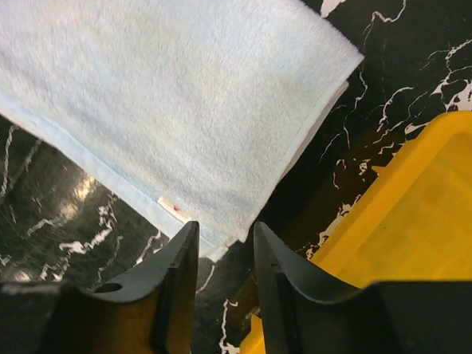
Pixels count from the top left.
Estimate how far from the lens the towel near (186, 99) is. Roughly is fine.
230 mm
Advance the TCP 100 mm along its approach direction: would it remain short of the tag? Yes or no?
no
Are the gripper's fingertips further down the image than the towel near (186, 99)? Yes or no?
yes
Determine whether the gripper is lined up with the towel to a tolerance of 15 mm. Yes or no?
no
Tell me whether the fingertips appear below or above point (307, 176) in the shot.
below
